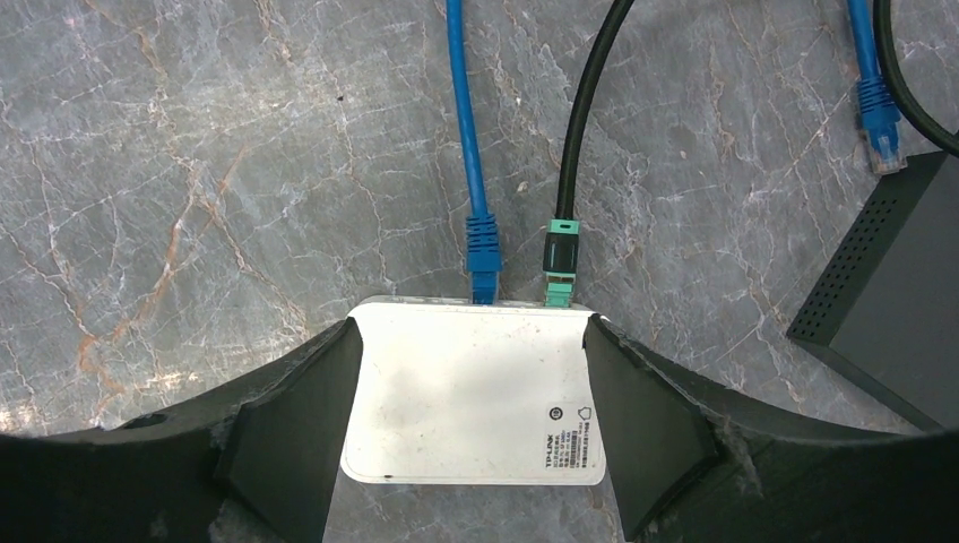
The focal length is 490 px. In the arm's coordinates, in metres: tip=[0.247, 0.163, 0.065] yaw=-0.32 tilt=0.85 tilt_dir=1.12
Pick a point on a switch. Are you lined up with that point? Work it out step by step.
Switch: at (475, 390)
Going straight down, the gripper lands at: (459, 314)
Error right in the picture ≈ 0.006 m
Error up in the picture ≈ -0.030 m
Picture right, in the arm's axes = (cos(yaw), sin(yaw)) = (cos(-0.32), sin(-0.32)) = (0.949, -0.315)
Picture up, in the arm's axes = (-sin(yaw), cos(yaw)) = (0.315, 0.949)
Move = error right * picture right + error up * picture up = 0.006 * (0.949, -0.315) + (-0.030) * (0.315, 0.949) = (-0.004, -0.030) m
Target = tip + move = (0.247, 0.163) + (-0.004, -0.030) = (0.243, 0.133) m
Length of the move = sqrt((-0.004)^2 + (-0.030)^2) = 0.030 m
Lined up (within 0.02 m)? 0.030 >= 0.02, so no
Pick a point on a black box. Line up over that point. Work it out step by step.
Black box: at (893, 307)
Going straight down, the gripper lands at: (459, 314)
Error right in the picture ≈ 0.186 m
Error up in the picture ≈ -0.001 m
Picture right, in the arm's axes = (cos(yaw), sin(yaw)) = (cos(-0.32), sin(-0.32)) = (0.949, -0.315)
Picture up, in the arm's axes = (-sin(yaw), cos(yaw)) = (0.315, 0.949)
Move = error right * picture right + error up * picture up = 0.186 * (0.949, -0.315) + (-0.001) * (0.315, 0.949) = (0.176, -0.060) m
Target = tip + move = (0.247, 0.163) + (0.176, -0.060) = (0.423, 0.103) m
Length of the move = sqrt(0.176^2 + (-0.060)^2) = 0.186 m
Lined up to begin with (within 0.02 m)? 0.186 >= 0.02, so no
